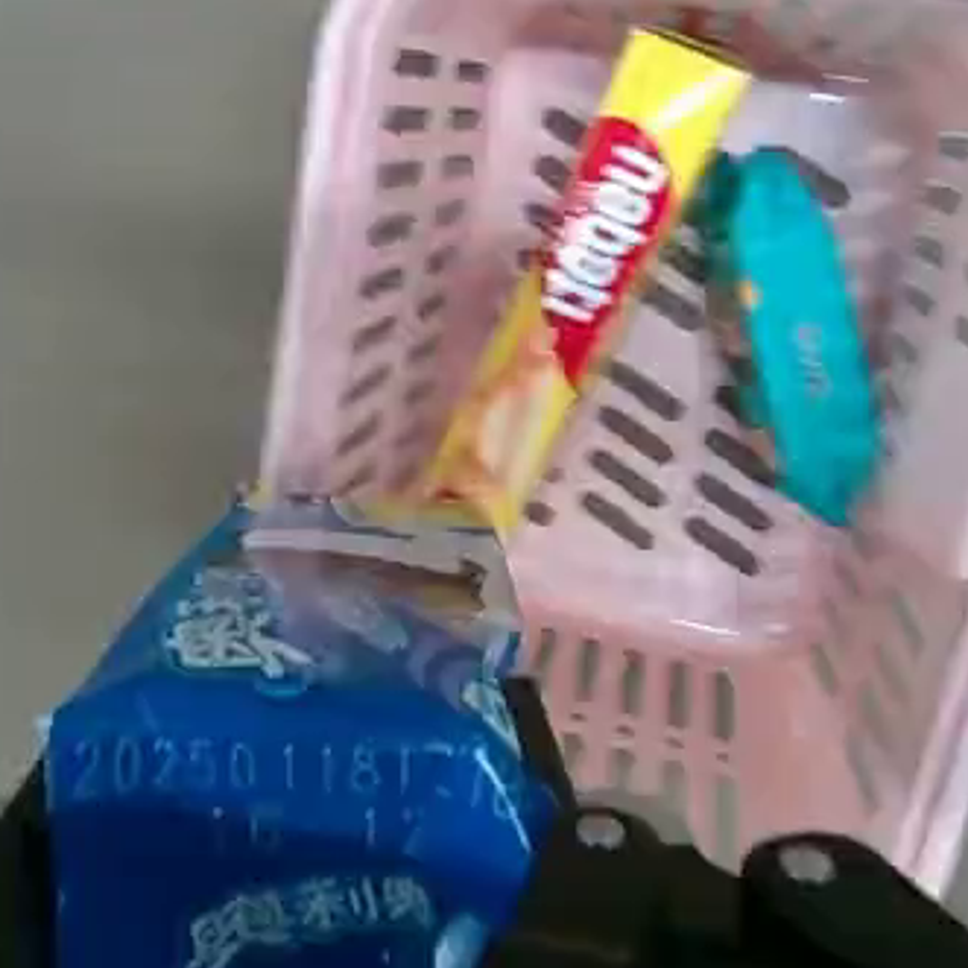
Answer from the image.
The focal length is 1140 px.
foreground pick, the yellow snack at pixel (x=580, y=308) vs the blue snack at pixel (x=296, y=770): The blue snack
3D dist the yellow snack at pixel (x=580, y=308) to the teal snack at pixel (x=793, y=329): 9 cm
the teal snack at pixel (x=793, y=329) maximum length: 13 cm
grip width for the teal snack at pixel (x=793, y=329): 4 cm
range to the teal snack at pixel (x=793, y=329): 38 cm
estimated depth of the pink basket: 33 cm
